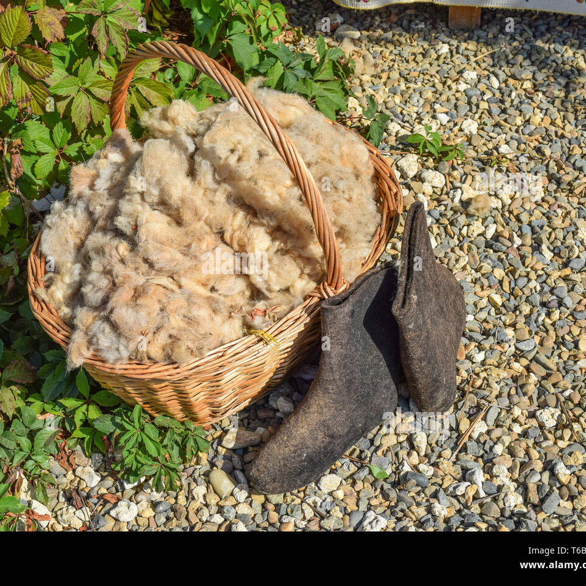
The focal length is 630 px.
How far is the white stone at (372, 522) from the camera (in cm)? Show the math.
Opposite edges: (359, 526), (386, 526)
Real span ≈ 8.6 cm
Apparent span = 386 − 359 = 27 px
Distance from the camera = focal length × real span ÷ apparent span = 630 × 8.6 ÷ 27 = 200.7 cm
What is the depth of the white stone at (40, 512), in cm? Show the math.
Opposite edges: (31, 501), (50, 520)
Real span ≈ 8.9 cm
Apparent span = √((50 − 31)² + (520 − 501)²) = 27 px
Distance from the camera = focal length × real span ÷ apparent span = 630 × 8.9 ÷ 27 = 207.7 cm
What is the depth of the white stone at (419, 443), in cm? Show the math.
Opposite edges: (415, 432), (424, 455)
Real span ≈ 8.2 cm
Apparent span = √((424 − 415)² + (455 − 432)²) = 25 px
Distance from the camera = focal length × real span ÷ apparent span = 630 × 8.2 ÷ 25 = 206.6 cm
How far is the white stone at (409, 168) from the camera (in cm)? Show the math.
Opposite edges: (407, 154), (407, 179)
Real span ≈ 11.0 cm
Apparent span = 179 − 154 = 25 px
Distance from the camera = focal length × real span ÷ apparent span = 630 × 11.0 ÷ 25 = 277.2 cm
